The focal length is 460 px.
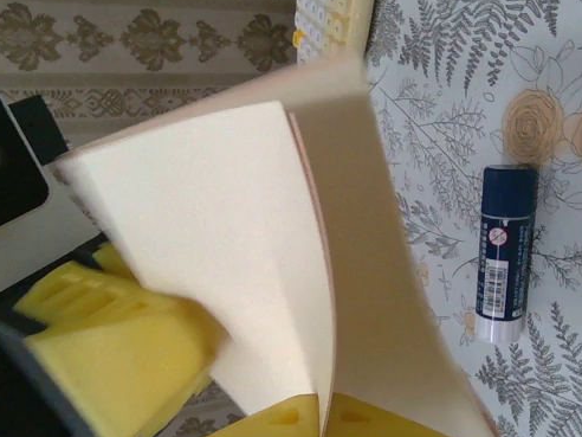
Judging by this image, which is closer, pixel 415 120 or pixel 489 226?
pixel 489 226

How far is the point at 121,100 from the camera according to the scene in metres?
0.569

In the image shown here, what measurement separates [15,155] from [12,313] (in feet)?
0.185

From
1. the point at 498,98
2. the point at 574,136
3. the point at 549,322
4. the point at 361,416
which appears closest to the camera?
the point at 361,416

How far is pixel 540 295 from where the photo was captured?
0.241 meters

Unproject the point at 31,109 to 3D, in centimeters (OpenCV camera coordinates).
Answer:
(-8.9, -3.7, 16.3)

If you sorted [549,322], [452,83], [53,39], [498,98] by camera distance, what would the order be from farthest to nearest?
[53,39] > [452,83] > [498,98] > [549,322]

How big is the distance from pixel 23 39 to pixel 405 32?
0.425 metres

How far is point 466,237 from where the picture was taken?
11.56 inches

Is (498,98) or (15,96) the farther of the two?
(15,96)

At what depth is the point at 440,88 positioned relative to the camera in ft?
0.999

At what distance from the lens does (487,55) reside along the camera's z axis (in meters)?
0.261

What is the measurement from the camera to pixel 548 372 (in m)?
0.240

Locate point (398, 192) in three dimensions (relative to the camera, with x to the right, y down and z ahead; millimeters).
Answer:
(86, -21, 369)

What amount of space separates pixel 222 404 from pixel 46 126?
0.627 meters

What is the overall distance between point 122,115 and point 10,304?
1.560 ft

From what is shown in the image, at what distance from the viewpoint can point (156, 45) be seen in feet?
1.865

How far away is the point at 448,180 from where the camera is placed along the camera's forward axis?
0.305 m

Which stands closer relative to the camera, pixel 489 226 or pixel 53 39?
pixel 489 226

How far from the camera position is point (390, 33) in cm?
35.4

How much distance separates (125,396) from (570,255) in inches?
8.40

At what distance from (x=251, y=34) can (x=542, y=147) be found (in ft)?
1.489

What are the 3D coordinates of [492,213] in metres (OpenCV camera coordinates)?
(0.105, -0.002, 0.236)
